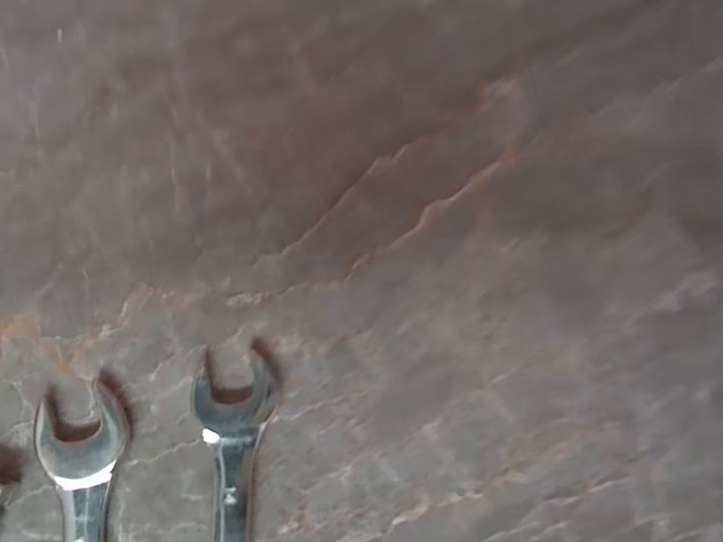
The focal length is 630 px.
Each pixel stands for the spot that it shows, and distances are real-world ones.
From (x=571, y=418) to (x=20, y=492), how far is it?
188 millimetres

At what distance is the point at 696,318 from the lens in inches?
9.09

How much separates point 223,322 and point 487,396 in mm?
90

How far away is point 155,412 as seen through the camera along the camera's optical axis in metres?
0.209

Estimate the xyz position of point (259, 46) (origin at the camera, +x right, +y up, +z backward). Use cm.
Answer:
(-3.8, 7.4, -23.6)

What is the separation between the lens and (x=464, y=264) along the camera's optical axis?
22.8 centimetres

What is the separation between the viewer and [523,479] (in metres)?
0.217

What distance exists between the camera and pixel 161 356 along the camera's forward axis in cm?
21.3

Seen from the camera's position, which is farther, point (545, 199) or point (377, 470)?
point (545, 199)

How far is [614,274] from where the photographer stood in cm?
23.1

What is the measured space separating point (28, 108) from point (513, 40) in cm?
17.3

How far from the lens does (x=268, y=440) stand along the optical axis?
211 mm

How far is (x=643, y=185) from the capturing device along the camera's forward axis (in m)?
0.237

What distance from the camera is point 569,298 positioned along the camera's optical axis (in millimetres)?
229

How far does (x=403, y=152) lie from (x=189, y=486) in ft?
0.425

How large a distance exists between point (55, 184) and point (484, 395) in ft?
0.544

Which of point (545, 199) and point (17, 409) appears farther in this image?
point (545, 199)

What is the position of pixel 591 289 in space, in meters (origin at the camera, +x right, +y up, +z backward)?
(0.071, -0.007, -0.230)

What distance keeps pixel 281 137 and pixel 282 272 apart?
4.5 cm

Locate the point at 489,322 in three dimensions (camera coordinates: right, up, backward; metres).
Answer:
(0.040, -0.017, -0.225)
